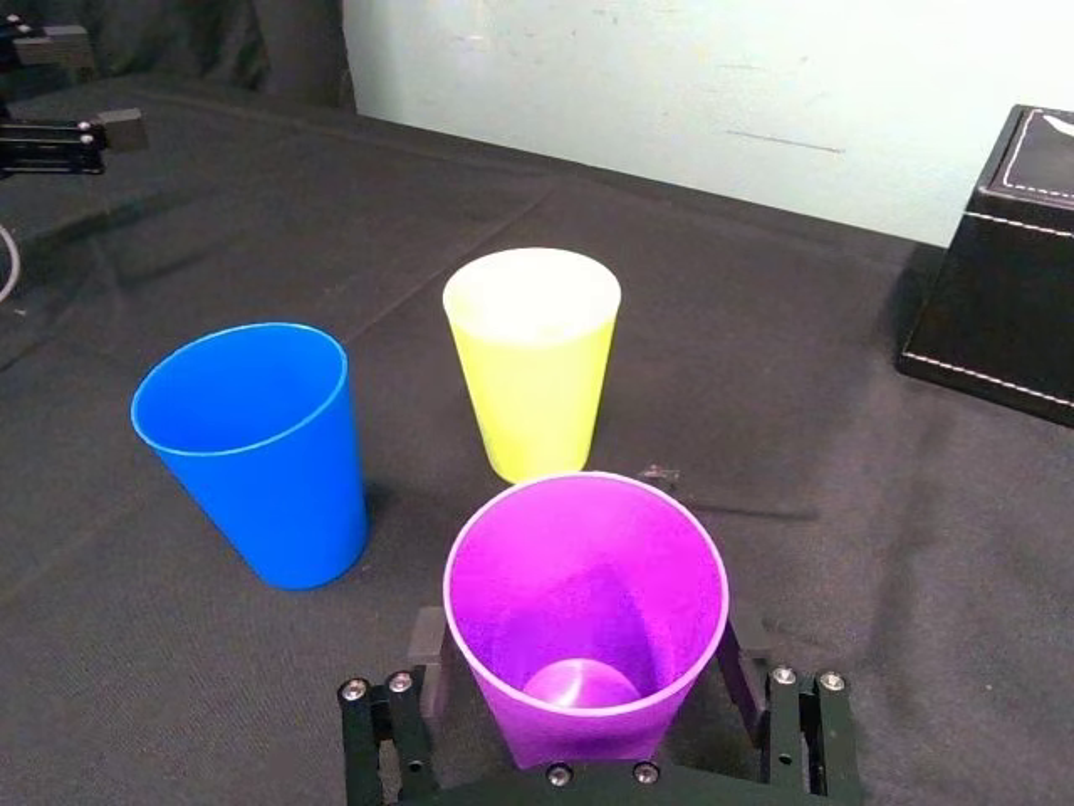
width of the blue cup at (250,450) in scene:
6 centimetres
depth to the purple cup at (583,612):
19 centimetres
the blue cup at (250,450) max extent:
9 centimetres
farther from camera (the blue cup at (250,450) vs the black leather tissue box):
The black leather tissue box
